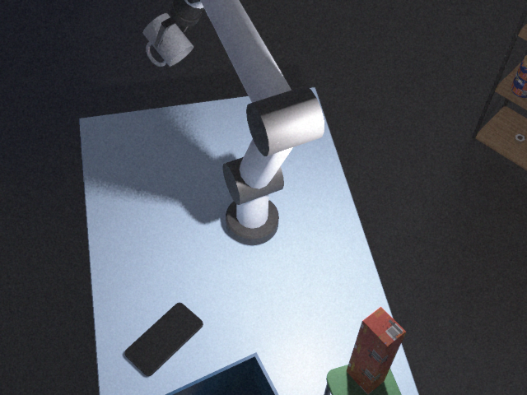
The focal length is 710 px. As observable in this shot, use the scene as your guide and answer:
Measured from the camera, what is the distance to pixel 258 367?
1322 millimetres

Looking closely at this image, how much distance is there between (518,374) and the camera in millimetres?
2086

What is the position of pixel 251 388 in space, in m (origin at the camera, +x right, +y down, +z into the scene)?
(-0.024, 0.376, 1.396)

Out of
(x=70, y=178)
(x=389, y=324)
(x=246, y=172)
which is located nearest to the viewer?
(x=389, y=324)

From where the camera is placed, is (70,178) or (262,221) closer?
(262,221)

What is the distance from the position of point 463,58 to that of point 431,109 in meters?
0.331

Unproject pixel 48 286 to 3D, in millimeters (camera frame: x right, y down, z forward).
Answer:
(-675, 280, 2216)

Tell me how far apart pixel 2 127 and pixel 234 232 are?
139.2cm

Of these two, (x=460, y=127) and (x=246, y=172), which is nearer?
(x=246, y=172)

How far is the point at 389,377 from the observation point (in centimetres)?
112.1

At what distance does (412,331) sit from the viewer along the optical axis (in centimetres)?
215.9

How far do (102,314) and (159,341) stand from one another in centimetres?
14.0

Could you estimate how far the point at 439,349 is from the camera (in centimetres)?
212.6

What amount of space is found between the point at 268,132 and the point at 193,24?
0.653m

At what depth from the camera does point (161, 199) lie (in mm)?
1657

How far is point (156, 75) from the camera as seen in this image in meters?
2.761

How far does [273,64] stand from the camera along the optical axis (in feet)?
4.085

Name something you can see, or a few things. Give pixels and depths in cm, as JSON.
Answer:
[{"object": "mug", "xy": [170, 44], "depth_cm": 174.8}]
